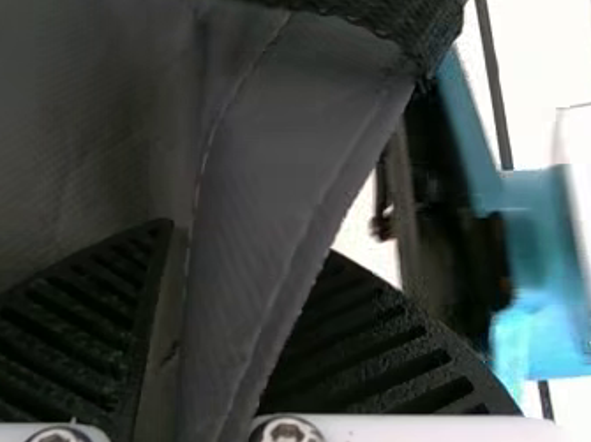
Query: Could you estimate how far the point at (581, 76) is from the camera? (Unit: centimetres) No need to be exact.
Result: 67
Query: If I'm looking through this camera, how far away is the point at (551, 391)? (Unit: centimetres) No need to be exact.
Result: 60
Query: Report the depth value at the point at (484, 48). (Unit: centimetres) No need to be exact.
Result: 57
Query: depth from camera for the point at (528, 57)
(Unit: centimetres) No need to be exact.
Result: 62
